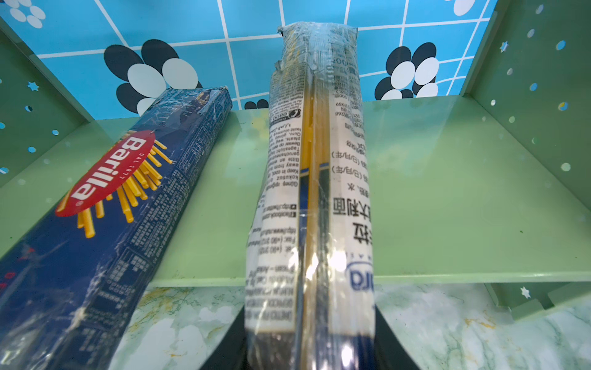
[INFO] distance from pixel 126,273 to pixel 417,72 (cm): 56.7
[INFO] distance from pixel 465,103 to pixel 450,28 (cm): 28.9
[INFO] distance from pixel 62,227 to pixel 161,303 (cm): 17.5
[INFO] farther from viewpoint pixel 126,273 vs pixel 161,303: pixel 161,303
[INFO] pixel 62,227 distance from viewpoint (cm): 11.2
